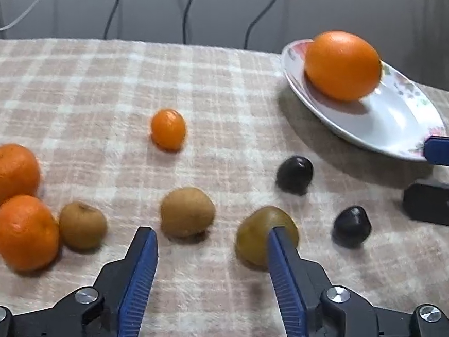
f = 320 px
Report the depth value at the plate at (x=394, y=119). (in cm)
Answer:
28.7 cm
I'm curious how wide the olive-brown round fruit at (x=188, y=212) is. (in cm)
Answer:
2.9 cm
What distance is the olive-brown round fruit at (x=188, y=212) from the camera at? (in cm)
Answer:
15.9 cm
